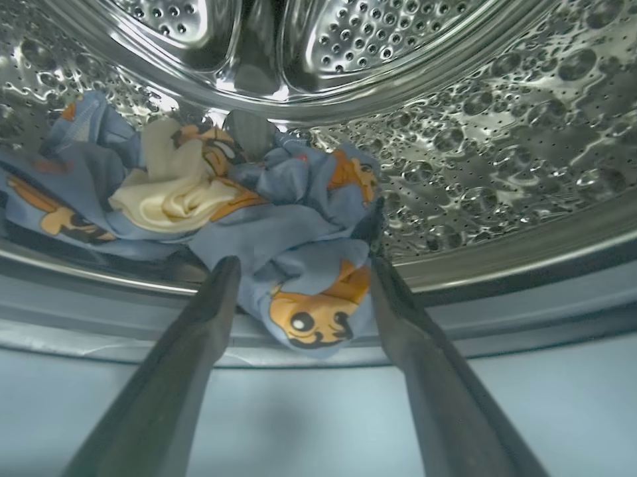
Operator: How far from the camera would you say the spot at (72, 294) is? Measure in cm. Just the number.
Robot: 14.2
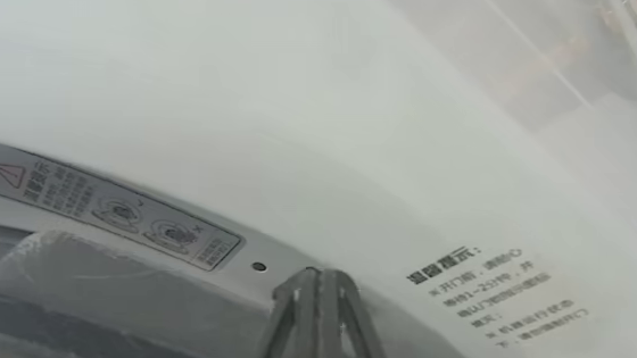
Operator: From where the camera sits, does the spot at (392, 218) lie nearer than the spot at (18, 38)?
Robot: Nope.
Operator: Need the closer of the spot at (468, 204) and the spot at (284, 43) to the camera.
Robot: spot at (284, 43)
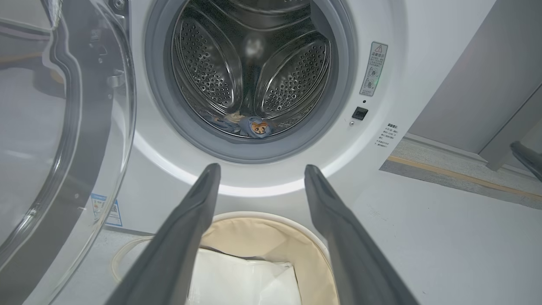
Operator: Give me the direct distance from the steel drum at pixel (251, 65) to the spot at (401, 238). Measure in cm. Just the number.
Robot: 89.1
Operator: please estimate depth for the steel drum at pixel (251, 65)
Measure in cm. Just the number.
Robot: 65.9
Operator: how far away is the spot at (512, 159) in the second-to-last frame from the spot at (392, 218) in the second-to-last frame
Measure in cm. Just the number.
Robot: 3.5
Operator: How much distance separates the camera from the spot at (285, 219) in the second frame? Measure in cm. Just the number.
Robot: 15.8
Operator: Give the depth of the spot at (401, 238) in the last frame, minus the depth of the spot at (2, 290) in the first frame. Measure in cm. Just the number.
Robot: 73.6
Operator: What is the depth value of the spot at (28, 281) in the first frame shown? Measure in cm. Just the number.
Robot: 13.5
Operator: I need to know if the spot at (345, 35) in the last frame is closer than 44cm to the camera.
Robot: Yep.
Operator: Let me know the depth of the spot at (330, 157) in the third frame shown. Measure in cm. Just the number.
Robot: 44.5
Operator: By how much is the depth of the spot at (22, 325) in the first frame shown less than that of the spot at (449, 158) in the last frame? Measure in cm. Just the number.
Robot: 135.3
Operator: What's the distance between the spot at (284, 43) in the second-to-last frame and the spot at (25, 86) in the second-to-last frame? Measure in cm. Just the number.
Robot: 6.6
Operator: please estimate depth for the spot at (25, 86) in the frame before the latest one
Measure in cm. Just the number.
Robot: 13.7
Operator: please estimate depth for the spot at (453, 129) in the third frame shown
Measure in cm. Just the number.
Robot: 152.0
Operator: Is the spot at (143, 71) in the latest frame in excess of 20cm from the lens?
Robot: Yep.
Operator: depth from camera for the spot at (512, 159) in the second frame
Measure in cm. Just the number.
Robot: 14.0
